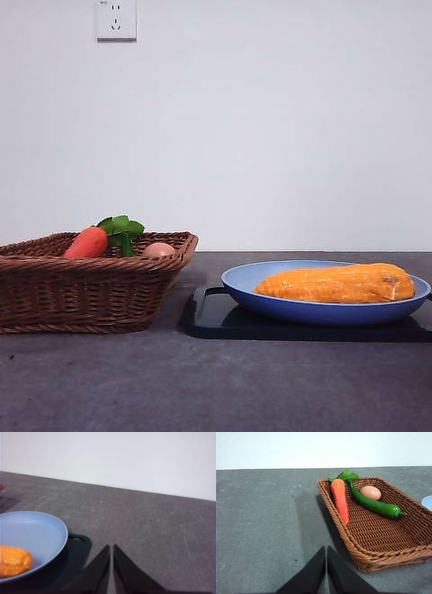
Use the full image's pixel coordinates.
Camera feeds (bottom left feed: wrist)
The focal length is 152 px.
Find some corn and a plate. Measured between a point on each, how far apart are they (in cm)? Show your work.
Corn: pixel (13, 560), depth ≈ 21.9 cm
Plate: pixel (36, 533), depth ≈ 33.9 cm
Offset in the image plane ≈ 3.3 cm
Depth offset = 33.9 - 21.9 = 12.0 cm
Distance = √(offset in the image plane² + depth offset²) = √(3.3² + 12.0²) = 12.4 cm
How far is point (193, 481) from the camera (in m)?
0.645
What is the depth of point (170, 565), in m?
0.308
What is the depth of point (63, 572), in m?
0.258
